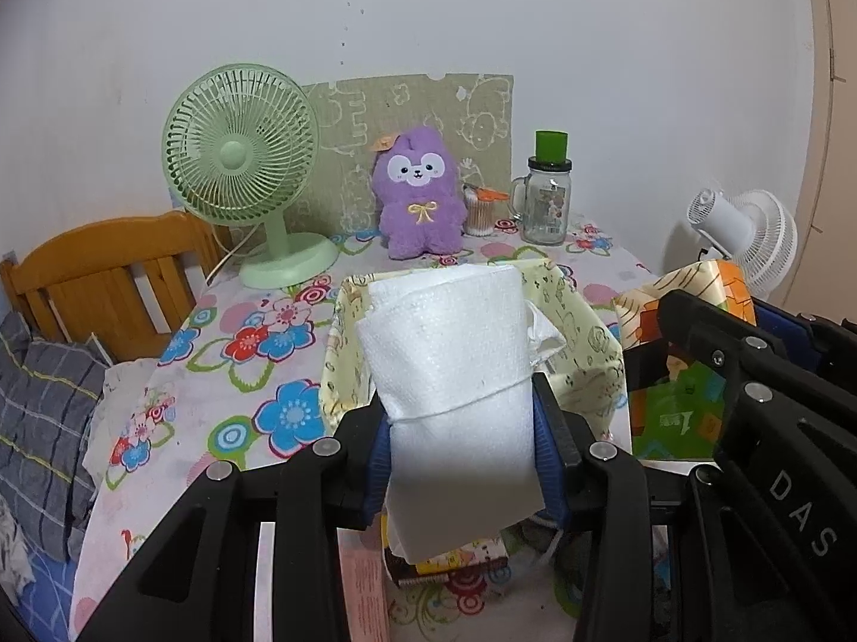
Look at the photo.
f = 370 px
[request] Which of the soft white bumpy towel roll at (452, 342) or the purple plush toy would a wiper moving upward from the image's bottom border reach sooner?
[reply] the soft white bumpy towel roll
[request] Which of the soft white bumpy towel roll or the purple plush toy would a ball rolled straight from the camera at constant speed take longer to hit, if aimed at each in turn?
[reply] the purple plush toy
[request] After exchanging the positions of the purple plush toy and the soft white bumpy towel roll, would the camera see the soft white bumpy towel roll as the more distant of the two?
[reply] yes
[request] If you spun the picture half a turn, which of the soft white bumpy towel roll or the purple plush toy would sit lower in the frame?
[reply] the purple plush toy
